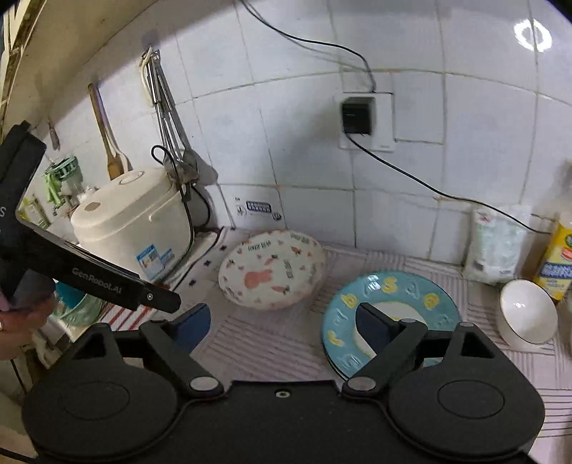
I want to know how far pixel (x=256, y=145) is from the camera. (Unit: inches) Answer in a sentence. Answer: The camera sees pixel (x=256, y=145) at a depth of 19.1 in.
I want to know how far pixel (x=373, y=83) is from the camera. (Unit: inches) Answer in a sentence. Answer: The camera sees pixel (x=373, y=83) at a depth of 12.9 in.
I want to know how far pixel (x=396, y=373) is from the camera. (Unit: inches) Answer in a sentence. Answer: The camera sees pixel (x=396, y=373) at a depth of 2.4 in.
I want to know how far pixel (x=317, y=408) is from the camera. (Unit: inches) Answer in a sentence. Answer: The camera sees pixel (x=317, y=408) at a depth of 2.0 in.
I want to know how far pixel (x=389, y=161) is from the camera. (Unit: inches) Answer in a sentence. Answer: The camera sees pixel (x=389, y=161) at a depth of 15.7 in.
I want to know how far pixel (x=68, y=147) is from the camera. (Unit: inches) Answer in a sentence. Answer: The camera sees pixel (x=68, y=147) at a depth of 30.8 in.
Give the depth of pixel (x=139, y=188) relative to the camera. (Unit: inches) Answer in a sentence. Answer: The estimated depth of pixel (x=139, y=188) from the camera is 18.5 in.
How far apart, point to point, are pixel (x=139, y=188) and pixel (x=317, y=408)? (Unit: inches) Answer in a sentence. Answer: The 3D distance between pixel (x=139, y=188) and pixel (x=317, y=408) comes to 21.2 in.
